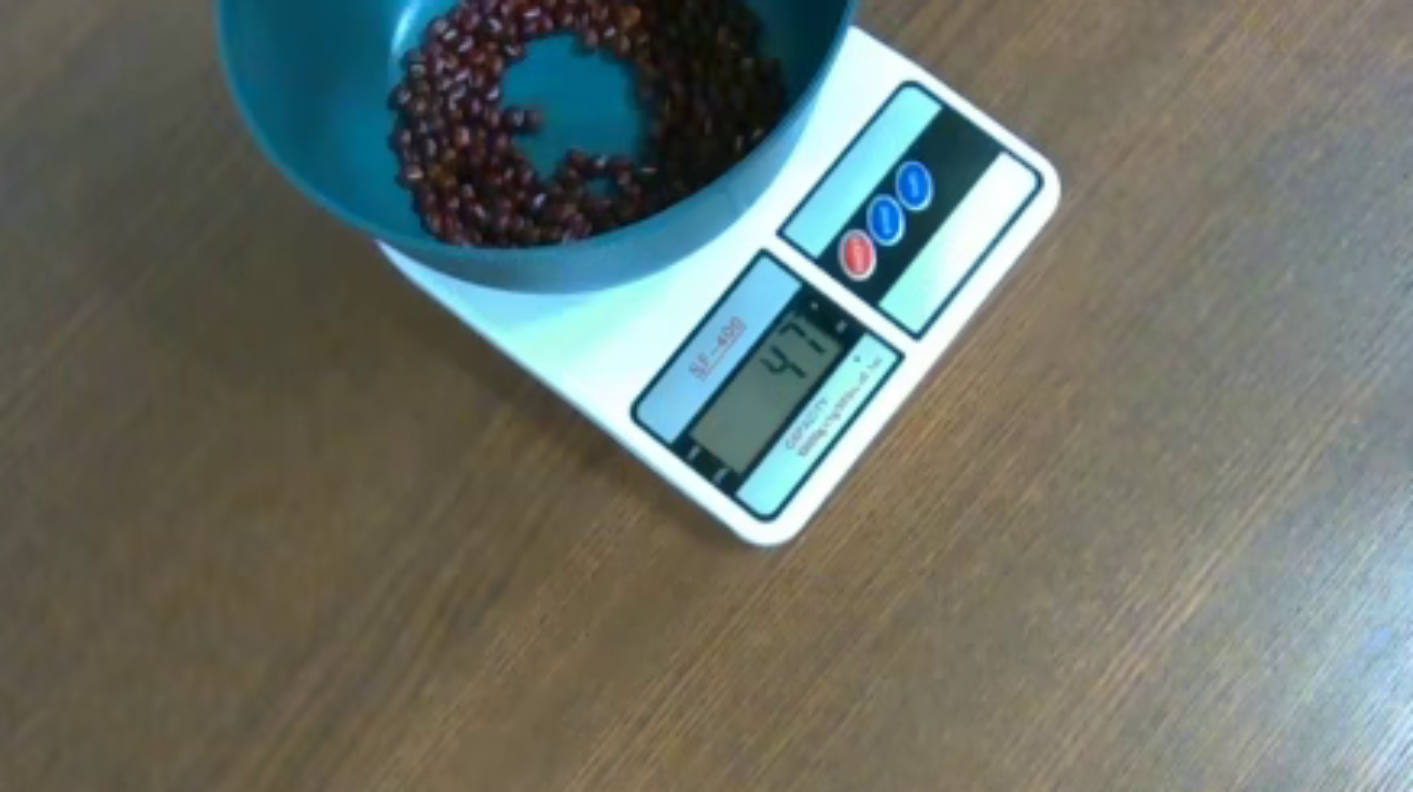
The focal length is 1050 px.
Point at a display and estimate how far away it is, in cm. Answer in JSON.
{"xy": [800, 353], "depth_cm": 32.2}
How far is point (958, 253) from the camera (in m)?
0.33
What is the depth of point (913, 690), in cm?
31.5
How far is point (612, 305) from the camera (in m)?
0.33
